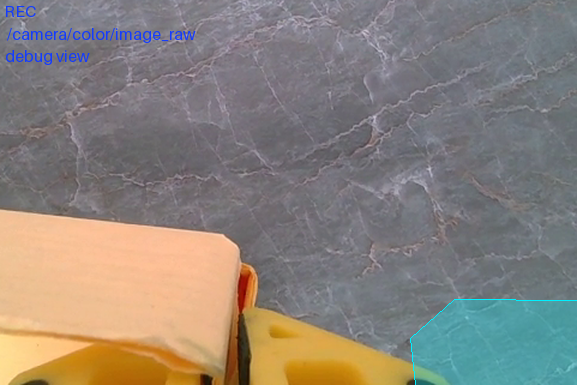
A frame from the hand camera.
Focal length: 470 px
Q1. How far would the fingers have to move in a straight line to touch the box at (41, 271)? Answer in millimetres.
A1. 38 mm

